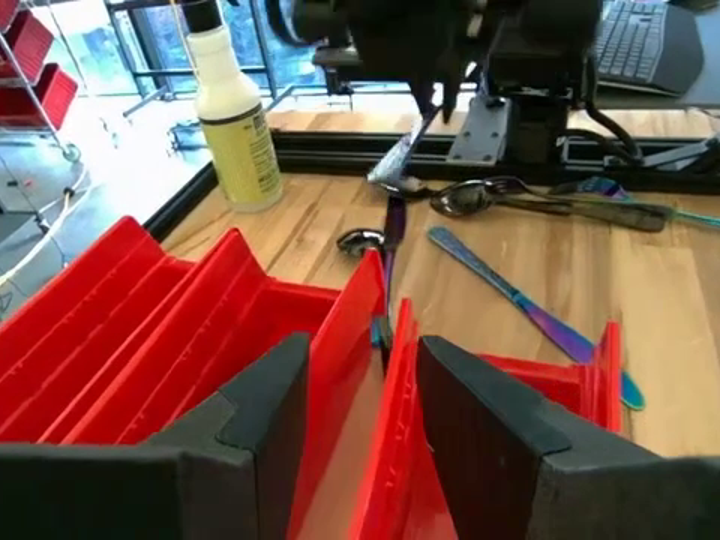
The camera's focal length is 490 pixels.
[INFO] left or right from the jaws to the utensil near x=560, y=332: Right
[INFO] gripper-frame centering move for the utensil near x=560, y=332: Right by 0.16 m, down by 0.10 m
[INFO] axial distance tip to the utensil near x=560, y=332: 0.22 m
